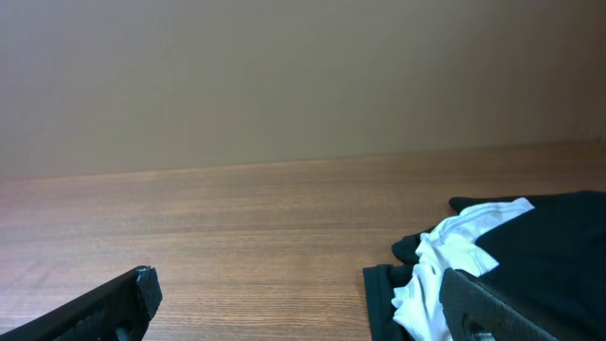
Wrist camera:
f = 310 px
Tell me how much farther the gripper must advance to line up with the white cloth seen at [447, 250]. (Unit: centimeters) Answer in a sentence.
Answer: Along the gripper's pointing direction, the white cloth seen at [447, 250] lies ahead of the fingertips by 19.4cm.
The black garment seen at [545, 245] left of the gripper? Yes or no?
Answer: No
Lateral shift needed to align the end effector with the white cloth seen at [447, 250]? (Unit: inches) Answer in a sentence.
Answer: The lateral move that lines the hand up with the white cloth seen at [447, 250] is 6.2in right.
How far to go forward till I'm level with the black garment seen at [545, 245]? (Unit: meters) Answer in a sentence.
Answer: Moving straight along its axis, the tool tip reaches the level of the black garment seen at [545, 245] after 0.184m.
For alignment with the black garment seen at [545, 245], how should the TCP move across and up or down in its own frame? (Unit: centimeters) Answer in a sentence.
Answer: To line the gripper up with the black garment seen at [545, 245] in its own frame, it should move 25.3cm right and 13.1cm down.
